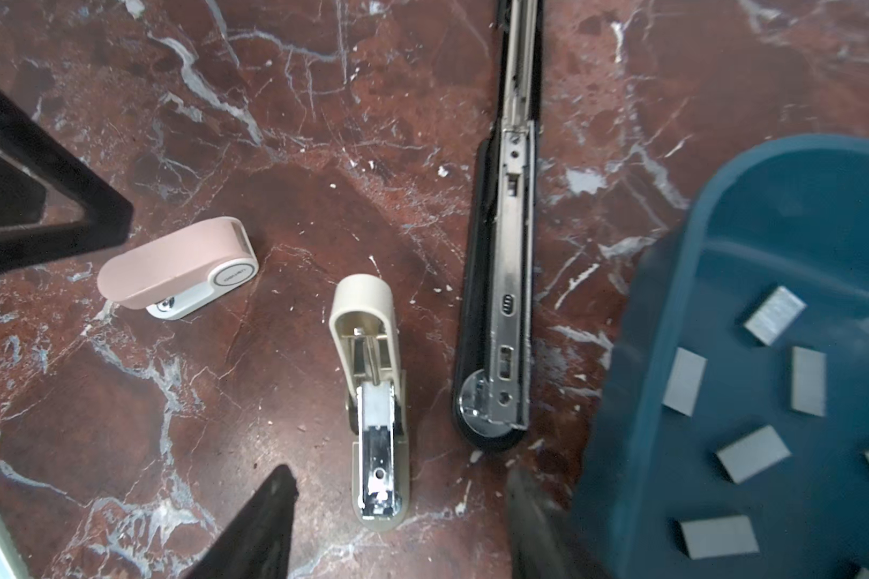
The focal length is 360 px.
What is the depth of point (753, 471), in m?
0.154
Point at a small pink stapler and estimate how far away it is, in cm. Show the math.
Location: (185, 269)
Opposite edges: (162, 236), (193, 310)
Span in the image = sqrt((193 - 162)^2 + (310 - 236)^2) = 80 px
Real span ≈ 4.2 cm
Depth = focal length * real span / span in the image = 360 * 4.2 / 80 = 18.9 cm
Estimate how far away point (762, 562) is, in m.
0.149
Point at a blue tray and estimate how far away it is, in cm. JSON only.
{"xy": [806, 217], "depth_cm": 15.3}
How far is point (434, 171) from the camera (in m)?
0.211
